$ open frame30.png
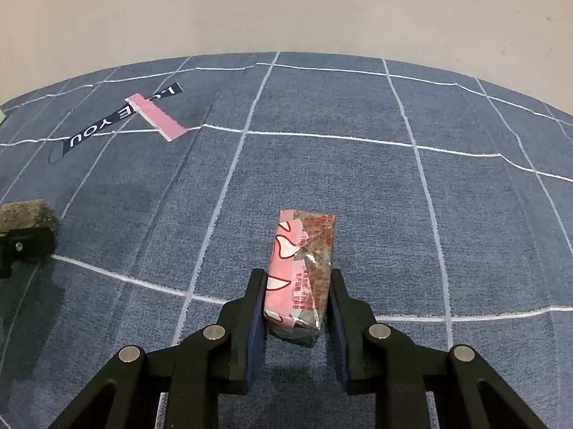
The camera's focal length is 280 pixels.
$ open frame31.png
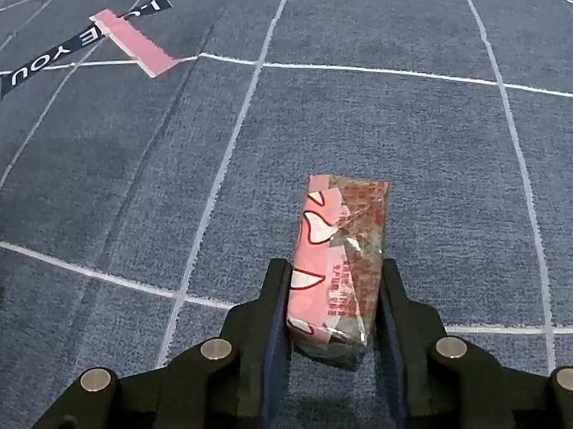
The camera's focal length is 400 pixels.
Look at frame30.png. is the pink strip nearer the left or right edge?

left

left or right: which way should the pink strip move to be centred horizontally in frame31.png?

right

